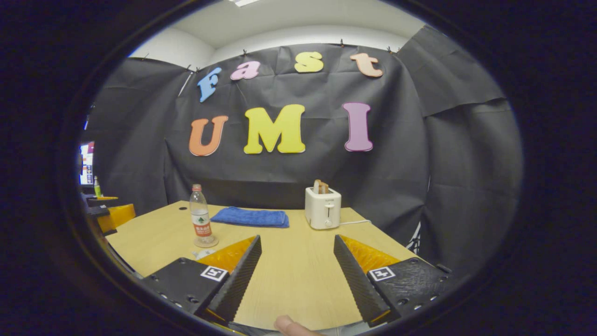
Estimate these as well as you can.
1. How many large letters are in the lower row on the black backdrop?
Three letters.
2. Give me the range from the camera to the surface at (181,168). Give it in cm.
about 85.1 cm
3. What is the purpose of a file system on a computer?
A file system organises how data is stored on and retrieved from a storage device.
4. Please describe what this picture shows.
A two-jawed gripper faces a light wooden table holding a bottle, a folded blue towel and a white toaster, in front of a black backdrop with colourful letters spelling "Fast UMI".
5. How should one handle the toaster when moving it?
Ensure that it is unplugged and cool, then hold it firmly by both sides and keep it upright.
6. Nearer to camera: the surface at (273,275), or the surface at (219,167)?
the surface at (273,275)
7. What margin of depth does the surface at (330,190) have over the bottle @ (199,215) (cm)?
about 29.2 cm
